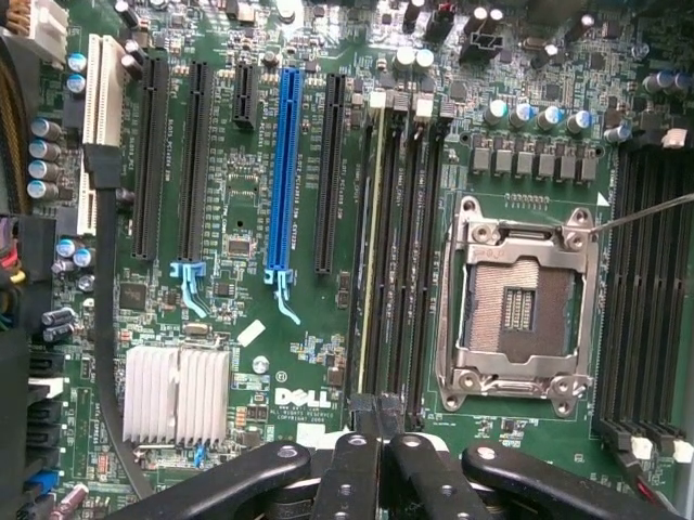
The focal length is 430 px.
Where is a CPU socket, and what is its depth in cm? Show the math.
Position in the image: (516, 341)
Endpoints: (512, 397), (521, 224)
Apparent size = √((521 - 512)² + (397 - 224)²) = 173 px
True size ≈ 8.3 cm
Distance from the camera = focal length × true size / apparent size = 430 × 8.3 / 173 = 20.6 cm
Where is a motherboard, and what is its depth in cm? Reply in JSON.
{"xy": [367, 192], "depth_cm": 18.3}
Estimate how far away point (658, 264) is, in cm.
20.8
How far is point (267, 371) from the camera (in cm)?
20.3
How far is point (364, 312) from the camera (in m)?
0.20
